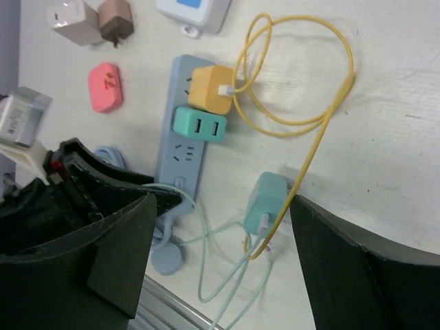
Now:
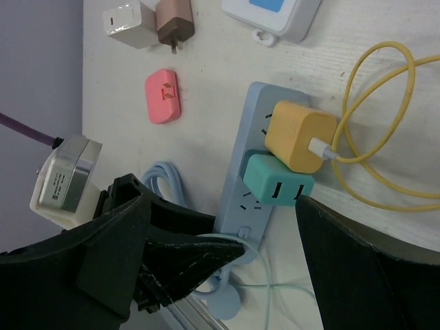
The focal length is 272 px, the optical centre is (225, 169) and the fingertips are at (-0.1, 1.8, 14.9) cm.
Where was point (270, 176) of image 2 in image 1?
[191, 114]
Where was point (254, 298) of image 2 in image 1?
[194, 253]
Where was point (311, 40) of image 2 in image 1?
[224, 31]
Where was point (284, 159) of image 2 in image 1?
[202, 105]
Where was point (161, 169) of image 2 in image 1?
[105, 153]
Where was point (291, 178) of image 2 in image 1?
[208, 116]
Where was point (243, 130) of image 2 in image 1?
[171, 94]
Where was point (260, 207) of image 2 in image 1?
[191, 159]
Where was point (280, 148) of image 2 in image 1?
[198, 99]
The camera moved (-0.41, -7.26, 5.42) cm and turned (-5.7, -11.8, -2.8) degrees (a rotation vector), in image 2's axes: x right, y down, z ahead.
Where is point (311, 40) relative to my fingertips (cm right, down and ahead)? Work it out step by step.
Match in image 1: (224, 31)
Lens distortion: small
With the camera's turn undone = (224, 31) rotated by (5.7, 11.8, 2.8) degrees = (291, -7)
Disparity in y = -7 − 40 = -47 px
Pixels from centre = -7 − 169 = -176 px
Depth = (focal length × move down − pixels from centre × move ahead) / disparity = (272 × (-7.26) − (-176) × 5.42) / (-47) = (-1974.72 − (-953.92)) / (-47) = -1020.8 / (-47) = 21.7 cm
Right of the camera = (x − centre x) × depth / focal length = (311 − 225) × 21.7 / 272 = 6.9 cm
Down from the camera = (y − centre y) × depth / focal length = (40 − 169) × 21.7 / 272 = -10.3 cm
From the fingertips = (right, down, depth) − fingertips = (6.9, -10.3, 21.7) − (-0.1, 1.8, 14.9) = (7.0, -12.1, 6.8) cm
Is that point where the fingertips would close? no
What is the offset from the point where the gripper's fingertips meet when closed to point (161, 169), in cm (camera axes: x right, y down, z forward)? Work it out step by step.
Match in image 1: (105, 153)
Lens distortion: small
With the camera's turn undone = (105, 153) rotated by (5.7, 11.8, 2.8) degrees = (168, 123)
Disparity in y = 123 − 169 = -46 px
Pixels from centre = 123 − 169 = -46 px
Depth = (focal length × move down − pixels from centre × move ahead) / disparity = (272 × (-7.26) − (-46) × 5.42) / (-46) = (-1974.72 − (-249.32)) / (-46) = -1725.4 / (-46) = 37.5 cm
Right of the camera = (x − centre x) × depth / focal length = (161 − 225) × 37.5 / 272 = -8.8 cm
Down from the camera = (y − centre y) × depth / focal length = (169 − 169) × 37.5 / 272 = 0.0 cm
From the fingertips = (right, down, depth) − fingertips = (-8.8, 0.0, 37.5) − (-0.1, 1.8, 14.9) = (-8.7, -1.8, 22.6) cm
Is that point where the fingertips would close? no
